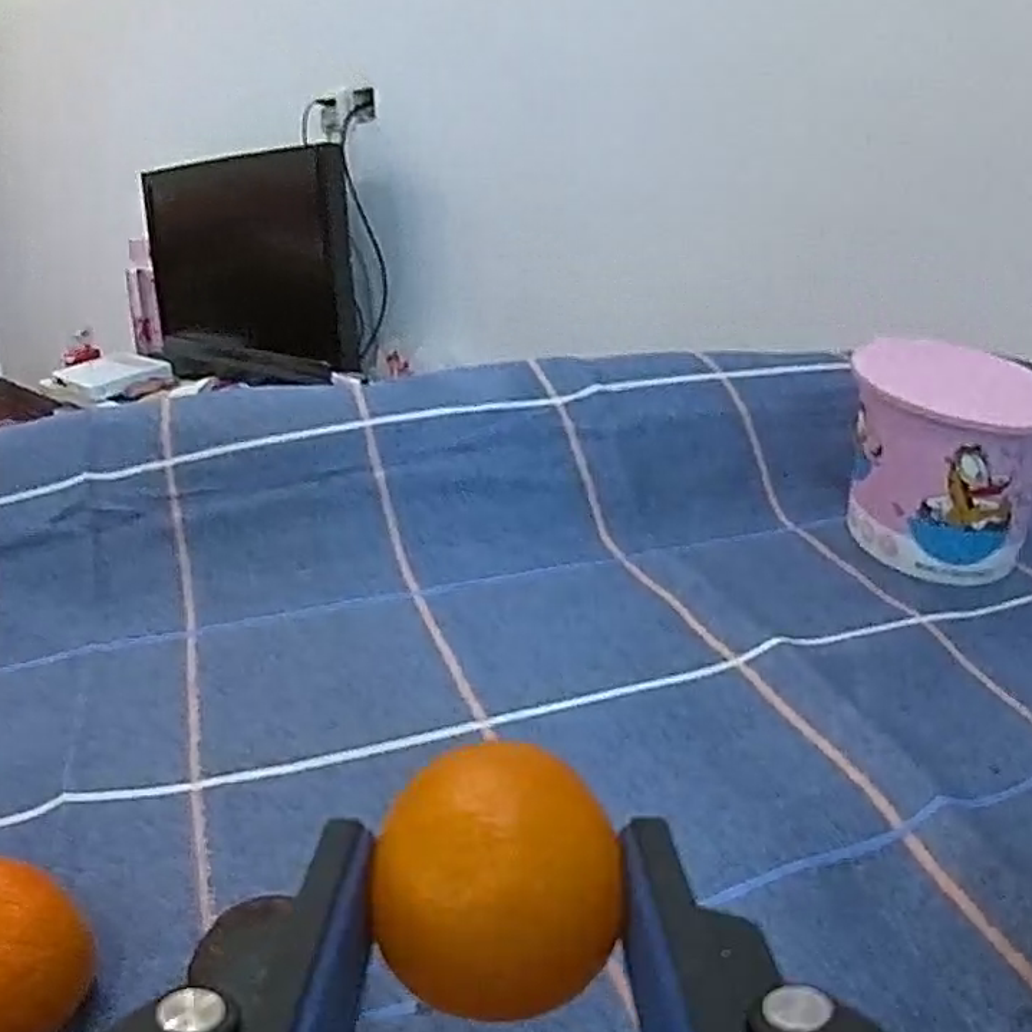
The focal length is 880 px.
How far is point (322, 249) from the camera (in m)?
1.471
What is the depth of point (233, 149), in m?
1.782
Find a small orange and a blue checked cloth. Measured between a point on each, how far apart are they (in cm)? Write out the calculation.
Small orange: at (500, 861), depth ≈ 10.4 cm
Blue checked cloth: at (116, 648), depth ≈ 30.9 cm
Offset across the image ≈ 14.4 cm
Depth offset = 30.9 - 10.4 = 20.5 cm
Straight-line distance = √(offset across the image² + depth offset²) = √(14.4² + 20.5²) = 25.1 cm
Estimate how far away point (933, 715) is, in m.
0.260
